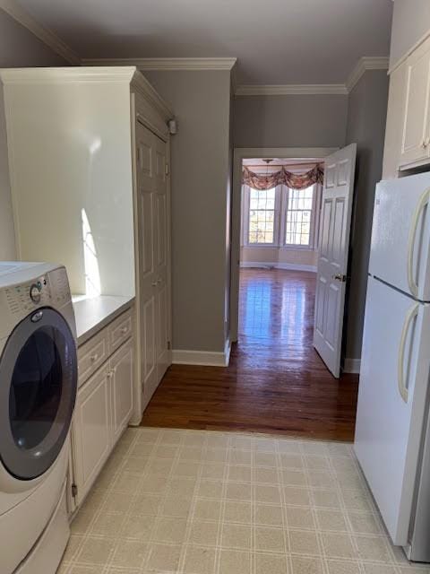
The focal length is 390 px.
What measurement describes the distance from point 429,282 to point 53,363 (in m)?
1.44

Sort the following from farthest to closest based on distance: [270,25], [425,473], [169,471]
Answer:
[270,25]
[169,471]
[425,473]

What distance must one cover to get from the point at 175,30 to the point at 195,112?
719 millimetres

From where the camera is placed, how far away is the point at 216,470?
2297mm

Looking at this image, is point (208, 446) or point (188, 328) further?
point (188, 328)

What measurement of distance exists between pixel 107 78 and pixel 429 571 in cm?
296

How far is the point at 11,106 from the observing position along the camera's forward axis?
8.00 ft

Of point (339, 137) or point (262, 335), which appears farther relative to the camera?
point (262, 335)

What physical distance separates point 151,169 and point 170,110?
790mm

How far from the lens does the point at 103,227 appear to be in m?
2.53

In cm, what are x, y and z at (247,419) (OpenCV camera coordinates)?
(24, 97, 287)

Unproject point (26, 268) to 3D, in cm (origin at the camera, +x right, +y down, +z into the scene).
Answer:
(-70, -7, 147)

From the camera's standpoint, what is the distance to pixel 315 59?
3.24 metres

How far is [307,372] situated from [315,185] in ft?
22.7

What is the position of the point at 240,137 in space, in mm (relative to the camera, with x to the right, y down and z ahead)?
(268, -1565, 4121)

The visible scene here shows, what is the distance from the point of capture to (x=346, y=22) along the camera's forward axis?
104 inches

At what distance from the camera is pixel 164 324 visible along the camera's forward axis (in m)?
3.51

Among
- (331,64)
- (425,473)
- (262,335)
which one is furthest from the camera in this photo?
(262,335)

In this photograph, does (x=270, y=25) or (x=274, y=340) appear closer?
(x=270, y=25)

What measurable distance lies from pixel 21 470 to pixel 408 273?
1556mm

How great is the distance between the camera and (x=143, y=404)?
113 inches

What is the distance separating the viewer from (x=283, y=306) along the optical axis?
6.32 m

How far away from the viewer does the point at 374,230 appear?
2.08m
